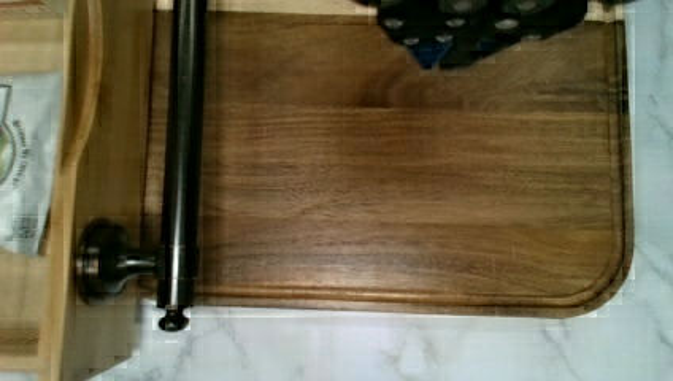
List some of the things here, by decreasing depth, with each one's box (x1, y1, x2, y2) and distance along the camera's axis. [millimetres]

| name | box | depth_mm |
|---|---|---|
| wooden drawer box | [0, 0, 632, 381] | 374 |
| wooden cutting board | [144, 13, 632, 318] | 365 |
| white plastic packet | [0, 73, 62, 256] | 335 |
| black metal towel holder | [78, 0, 206, 332] | 274 |

